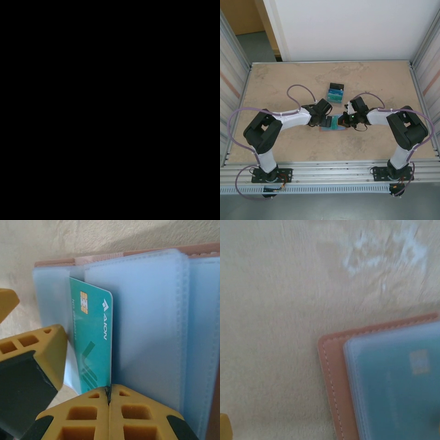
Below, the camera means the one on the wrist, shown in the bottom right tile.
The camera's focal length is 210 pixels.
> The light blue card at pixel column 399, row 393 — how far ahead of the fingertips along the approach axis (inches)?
0.6 in.
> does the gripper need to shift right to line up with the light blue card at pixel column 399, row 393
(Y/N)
Y.
